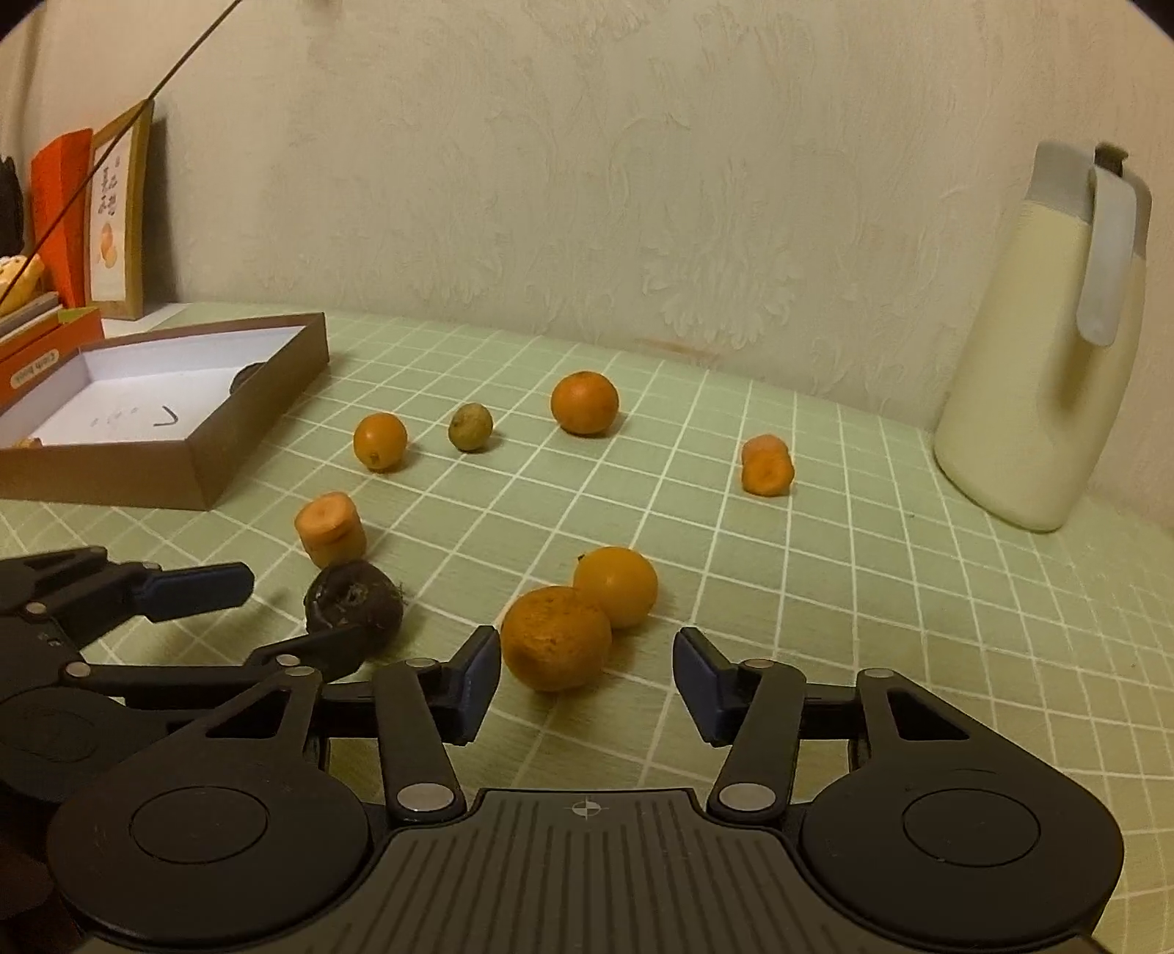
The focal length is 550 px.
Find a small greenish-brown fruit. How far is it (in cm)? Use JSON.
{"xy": [470, 428], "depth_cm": 31.4}
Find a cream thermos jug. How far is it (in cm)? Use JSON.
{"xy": [1045, 365], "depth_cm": 24.5}
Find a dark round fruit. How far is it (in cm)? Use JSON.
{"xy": [348, 594], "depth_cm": 19.8}
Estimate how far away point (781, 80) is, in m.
0.313
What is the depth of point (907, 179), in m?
0.323
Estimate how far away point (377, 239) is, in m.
0.506
